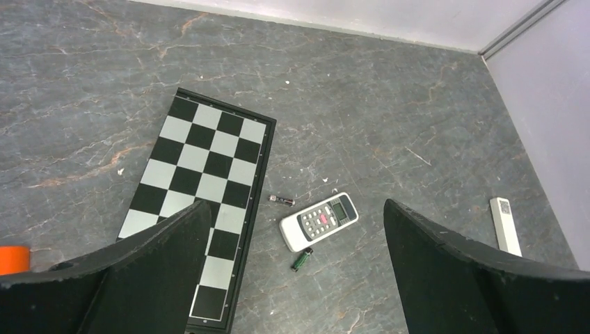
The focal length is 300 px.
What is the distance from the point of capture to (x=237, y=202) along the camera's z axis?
419mm

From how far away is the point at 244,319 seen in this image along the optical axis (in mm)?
402

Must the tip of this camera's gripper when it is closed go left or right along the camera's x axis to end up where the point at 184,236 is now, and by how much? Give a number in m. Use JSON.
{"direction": "left", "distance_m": 0.042}

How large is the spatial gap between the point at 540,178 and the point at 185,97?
0.848 meters

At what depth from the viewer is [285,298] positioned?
1.413 feet

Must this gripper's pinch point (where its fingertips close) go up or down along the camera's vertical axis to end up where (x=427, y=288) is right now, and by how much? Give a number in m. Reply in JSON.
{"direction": "down", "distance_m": 0.021}

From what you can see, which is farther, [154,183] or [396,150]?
[396,150]

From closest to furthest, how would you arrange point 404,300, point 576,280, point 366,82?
point 576,280, point 404,300, point 366,82

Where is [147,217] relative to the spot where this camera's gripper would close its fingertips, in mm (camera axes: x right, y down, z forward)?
(-188, 43, 222)

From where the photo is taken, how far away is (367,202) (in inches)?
21.27

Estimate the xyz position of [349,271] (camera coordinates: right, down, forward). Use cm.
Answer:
(8.0, 16.6, 48.0)

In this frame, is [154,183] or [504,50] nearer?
[154,183]

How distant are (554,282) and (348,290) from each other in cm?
45.5

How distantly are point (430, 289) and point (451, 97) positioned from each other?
76.0 cm

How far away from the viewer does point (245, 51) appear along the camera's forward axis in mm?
567

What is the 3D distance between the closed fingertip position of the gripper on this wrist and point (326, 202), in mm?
350

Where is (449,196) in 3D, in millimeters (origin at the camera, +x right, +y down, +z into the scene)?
(308, 59, 617)

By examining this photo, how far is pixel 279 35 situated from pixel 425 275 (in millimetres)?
602

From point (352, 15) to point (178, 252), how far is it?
709 millimetres

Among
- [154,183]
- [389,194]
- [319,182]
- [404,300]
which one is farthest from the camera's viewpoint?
[389,194]

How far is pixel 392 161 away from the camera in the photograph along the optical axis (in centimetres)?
59.6

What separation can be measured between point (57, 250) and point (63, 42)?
312mm

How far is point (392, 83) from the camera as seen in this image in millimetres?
682

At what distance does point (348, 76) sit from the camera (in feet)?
2.101

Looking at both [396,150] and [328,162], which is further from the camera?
[396,150]

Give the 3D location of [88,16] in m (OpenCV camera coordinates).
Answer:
(-0.342, -0.246, 0.482)

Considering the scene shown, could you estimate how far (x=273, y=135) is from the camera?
479 mm
